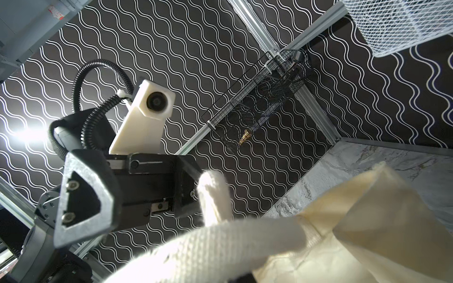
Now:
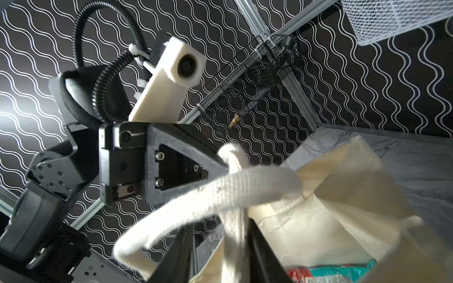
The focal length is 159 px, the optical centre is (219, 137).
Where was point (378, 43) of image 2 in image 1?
[398, 52]
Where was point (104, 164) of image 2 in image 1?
moved
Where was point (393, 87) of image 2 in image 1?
[422, 97]
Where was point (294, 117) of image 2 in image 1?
[309, 131]
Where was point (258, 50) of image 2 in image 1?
[268, 65]
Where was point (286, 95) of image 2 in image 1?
[300, 109]
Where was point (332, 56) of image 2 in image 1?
[347, 68]
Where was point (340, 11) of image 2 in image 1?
[352, 23]
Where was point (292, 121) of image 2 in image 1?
[308, 135]
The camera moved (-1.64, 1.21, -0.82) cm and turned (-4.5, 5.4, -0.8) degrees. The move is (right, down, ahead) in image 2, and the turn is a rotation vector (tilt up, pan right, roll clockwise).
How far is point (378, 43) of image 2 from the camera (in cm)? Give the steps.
Same point in image 1: (398, 52)
Lens distortion: small, but non-square pixels can throw off triangulation
Estimated depth ~ 37.1 cm
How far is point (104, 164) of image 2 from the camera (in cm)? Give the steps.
Same point in image 1: it moved, so can't triangulate
Estimated depth ~ 12.8 cm
